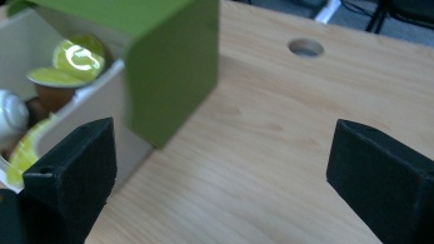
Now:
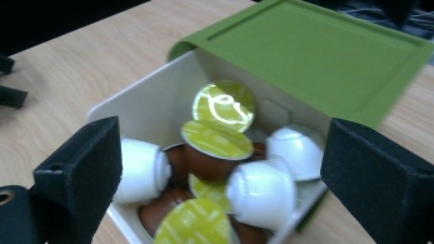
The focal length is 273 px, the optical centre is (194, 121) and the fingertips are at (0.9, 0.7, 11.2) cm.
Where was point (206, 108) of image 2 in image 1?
[65, 60]
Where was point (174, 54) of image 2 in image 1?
[12, 12]
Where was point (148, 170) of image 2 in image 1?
out of view
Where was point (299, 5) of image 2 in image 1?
out of view
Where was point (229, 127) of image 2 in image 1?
[85, 72]
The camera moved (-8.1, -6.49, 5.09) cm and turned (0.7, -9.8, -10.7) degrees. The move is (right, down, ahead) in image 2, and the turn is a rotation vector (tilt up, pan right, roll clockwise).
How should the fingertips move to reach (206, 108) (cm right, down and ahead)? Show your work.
Same point in image 1: (65, 60)
Lens distortion: small
Corrected for the turn = (65, 60) rotated by (-0.7, 9.8, 10.7) degrees = (130, 50)
Disparity in x = 130 − 206 = -76 px
Pixels from centre = 130 − 194 = -64 px
Depth = (focal length × move right − pixels from centre × move ahead) / disparity = (273 × (-8.1) − (-64) × 5.09) / (-76) = (-2211.3 − (-325.76)) / (-76) = -1885.54 / (-76) = 24.8 cm
Right of the camera = (x − centre x) × depth / focal length = (206 − 194) × 24.8 / 273 = 1.1 cm
Down from the camera = (y − centre y) × depth / focal length = (108 − 121) × 24.8 / 273 = -1.2 cm
Offset = (right, down, depth) − fingertips = (1.1, -1.2, 24.8) − (0.9, 0.7, 11.2) = (0.2, -1.9, 13.6) cm
Between the fingers? no
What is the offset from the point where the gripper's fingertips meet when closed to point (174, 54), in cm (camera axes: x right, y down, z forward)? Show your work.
Same point in image 1: (12, 12)
Lens distortion: small
Corrected for the turn = (12, 12) rotated by (-0.7, 9.8, 10.7) degrees = (94, 0)
Disparity in x = 94 − 174 = -80 px
Pixels from centre = 94 − 194 = -100 px
Depth = (focal length × move right − pixels from centre × move ahead) / disparity = (273 × (-8.1) − (-100) × 5.09) / (-80) = (-2211.3 − (-509)) / (-80) = -1702.3 / (-80) = 21.3 cm
Right of the camera = (x − centre x) × depth / focal length = (174 − 194) × 21.3 / 273 = -1.6 cm
Down from the camera = (y − centre y) × depth / focal length = (54 − 121) × 21.3 / 273 = -5.2 cm
Offset = (right, down, depth) − fingertips = (-1.6, -5.2, 21.3) − (0.9, 0.7, 11.2) = (-2.5, -5.9, 10.1) cm
Between the fingers? no
